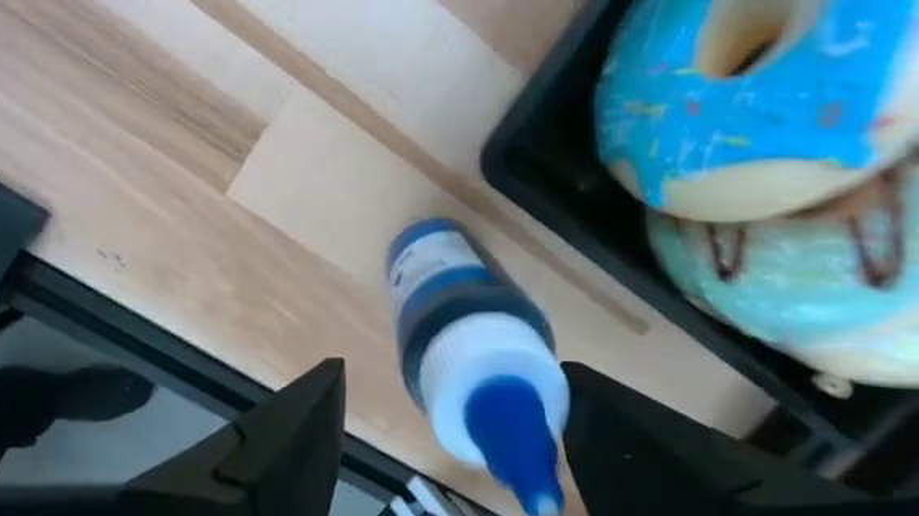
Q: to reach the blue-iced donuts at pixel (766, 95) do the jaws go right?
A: Yes
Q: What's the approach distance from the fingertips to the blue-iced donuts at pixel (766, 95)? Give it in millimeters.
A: The axial distance from the jaws to the blue-iced donuts at pixel (766, 95) is 20 mm.
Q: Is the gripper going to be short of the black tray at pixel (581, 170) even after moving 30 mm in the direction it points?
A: Yes
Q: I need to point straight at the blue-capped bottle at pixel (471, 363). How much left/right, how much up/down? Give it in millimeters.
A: Pointing the fingers straight at the blue-capped bottle at pixel (471, 363) calls for a shift of 2 mm to the right and 10 mm up.
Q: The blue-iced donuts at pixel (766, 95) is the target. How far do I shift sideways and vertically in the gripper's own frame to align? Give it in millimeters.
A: Aligning the claw with the blue-iced donuts at pixel (766, 95) in the gripper's frame takes 65 mm to the right and 56 mm up.
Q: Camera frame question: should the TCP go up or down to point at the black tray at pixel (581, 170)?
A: Per the wrist feed, pointing the jaws at the black tray at pixel (581, 170) needs a move up.
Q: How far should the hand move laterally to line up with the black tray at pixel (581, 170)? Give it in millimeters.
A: The arm's lateral step to align the jaws with the black tray at pixel (581, 170) is 47 mm to the right.
